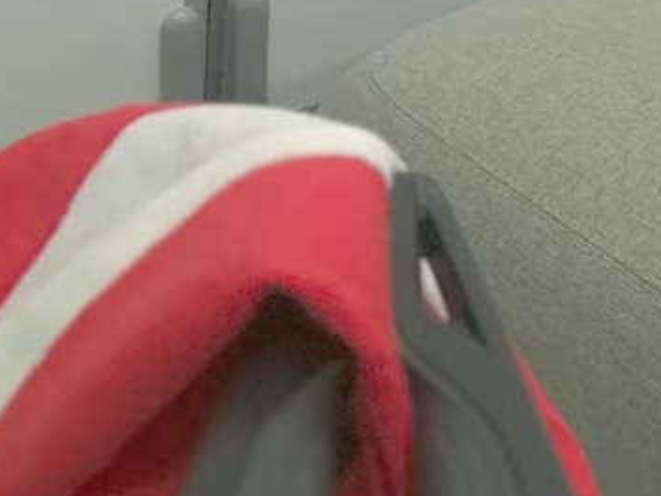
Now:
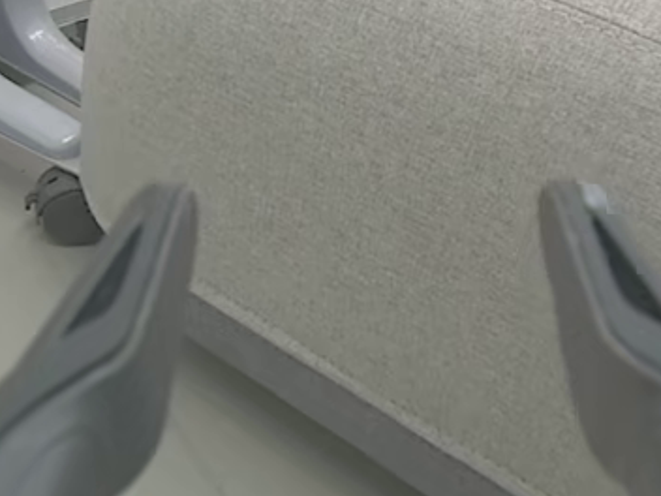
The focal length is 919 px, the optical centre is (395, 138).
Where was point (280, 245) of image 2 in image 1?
hidden
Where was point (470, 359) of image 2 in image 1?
out of view
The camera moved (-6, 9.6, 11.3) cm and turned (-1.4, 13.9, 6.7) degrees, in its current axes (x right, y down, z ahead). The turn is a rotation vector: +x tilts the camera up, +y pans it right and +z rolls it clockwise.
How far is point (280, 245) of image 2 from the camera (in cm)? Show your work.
In image 1: hidden, so can't triangulate
Estimated depth ≈ 44.3 cm
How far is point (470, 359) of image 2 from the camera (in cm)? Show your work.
In image 1: out of view, so can't triangulate
Estimated depth ≈ 40.4 cm
